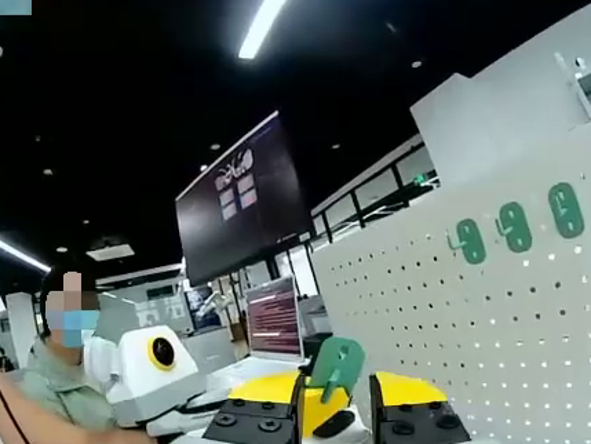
[INFO] the spot at 528,59 depth value: 1.70 m
[INFO] the spot at 194,355 range from camera: 3.56 m
[INFO] the spot at 328,43 vs the spot at 248,315 depth delta: 1.06 m
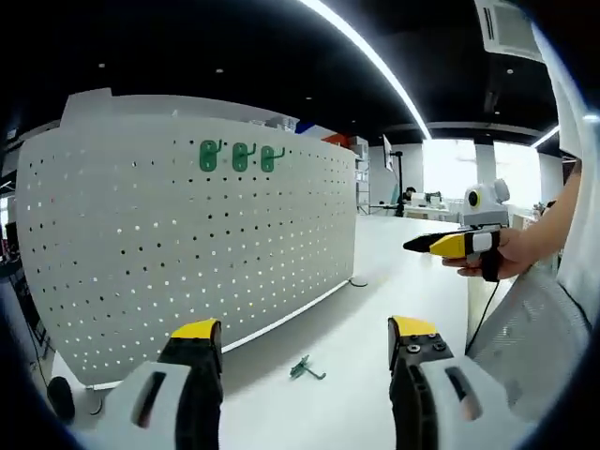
[INFO] the spot at 224,152 depth value: 0.25 m
[INFO] the spot at 229,131 range from camera: 0.25 m
